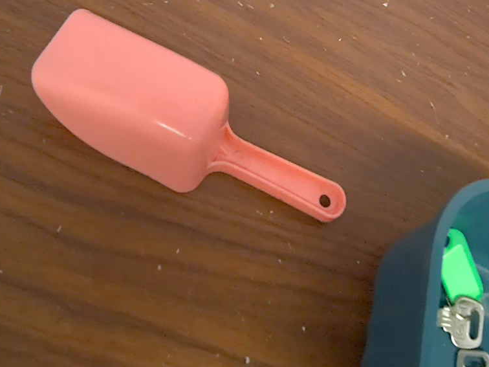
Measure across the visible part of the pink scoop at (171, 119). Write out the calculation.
Physical size ~ 15.5 cm
Endpoints: (42, 53), (344, 208)
Apparent size = sqrt((344 - 42)**2 + (208 - 53)**2) = 339 px
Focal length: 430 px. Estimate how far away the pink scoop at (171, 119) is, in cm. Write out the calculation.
Distance from the camera = focal length * physical size / apparent size = 430 * 15.5 / 339 = 19.7 cm
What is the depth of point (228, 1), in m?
0.260
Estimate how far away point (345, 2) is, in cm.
30.5
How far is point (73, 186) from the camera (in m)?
0.188
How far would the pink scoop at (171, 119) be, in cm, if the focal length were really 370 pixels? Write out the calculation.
Distance from the camera = focal length * physical size / apparent size = 370 * 15.5 / 339 = 16.9 cm
